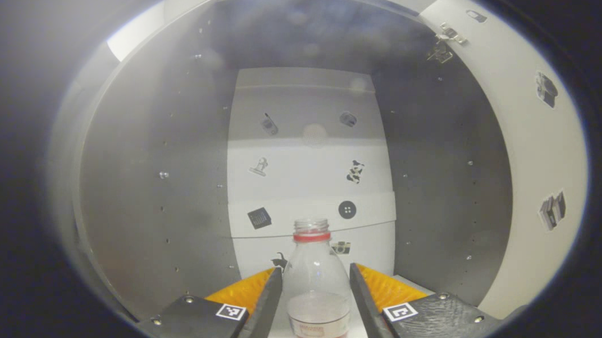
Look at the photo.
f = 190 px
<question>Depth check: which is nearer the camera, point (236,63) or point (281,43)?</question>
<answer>The closer one is point (281,43).</answer>
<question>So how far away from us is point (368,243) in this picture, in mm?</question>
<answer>347 mm, roughly.</answer>
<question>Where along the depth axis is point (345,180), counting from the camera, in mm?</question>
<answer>Point (345,180) sits about 374 mm away.</answer>
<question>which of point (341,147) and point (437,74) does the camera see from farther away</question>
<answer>It's point (341,147).</answer>
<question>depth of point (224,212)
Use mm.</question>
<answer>Approximately 306 mm.</answer>
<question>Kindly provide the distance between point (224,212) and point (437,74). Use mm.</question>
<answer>Best guess: 489 mm.</answer>
